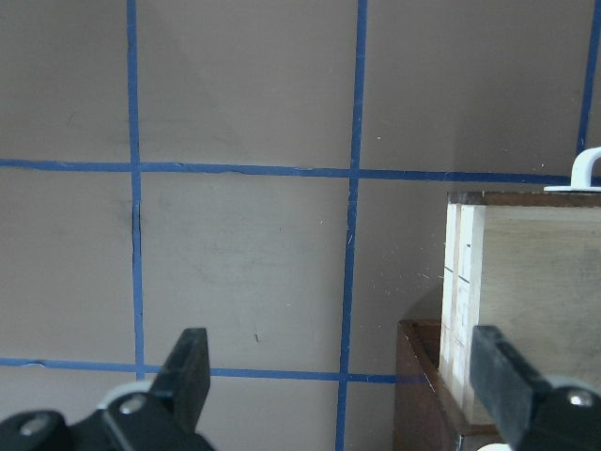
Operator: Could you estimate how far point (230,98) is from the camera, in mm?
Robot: About 469 millimetres
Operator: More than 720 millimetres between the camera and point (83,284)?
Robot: No
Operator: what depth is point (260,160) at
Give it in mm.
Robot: About 478 millimetres
